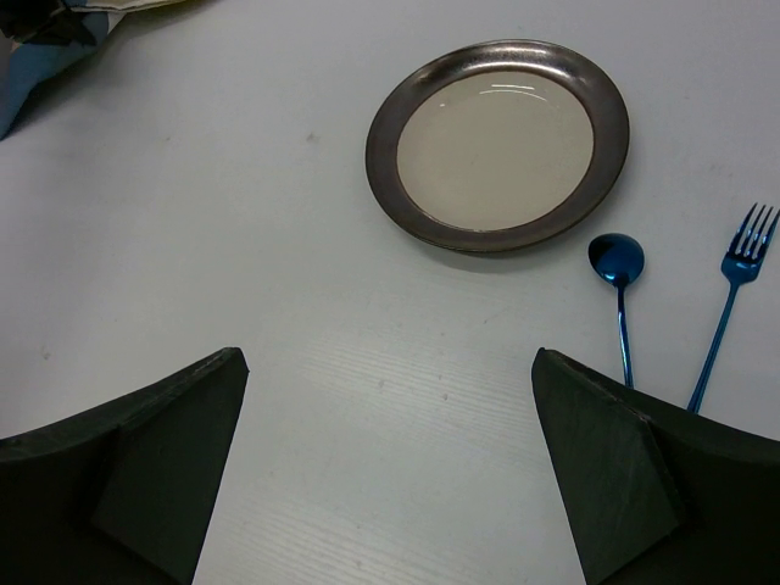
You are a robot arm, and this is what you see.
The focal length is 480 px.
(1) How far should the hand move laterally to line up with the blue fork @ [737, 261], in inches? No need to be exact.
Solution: right: 10 in
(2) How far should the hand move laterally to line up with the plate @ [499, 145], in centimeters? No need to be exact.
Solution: right: 10 cm
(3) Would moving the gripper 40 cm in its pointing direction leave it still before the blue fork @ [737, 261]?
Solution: no
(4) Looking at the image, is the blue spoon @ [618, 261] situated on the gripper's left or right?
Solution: right
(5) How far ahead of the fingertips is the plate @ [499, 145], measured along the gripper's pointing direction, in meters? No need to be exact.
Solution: 0.31 m
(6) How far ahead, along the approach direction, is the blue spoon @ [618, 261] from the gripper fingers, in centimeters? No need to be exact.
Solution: 18 cm
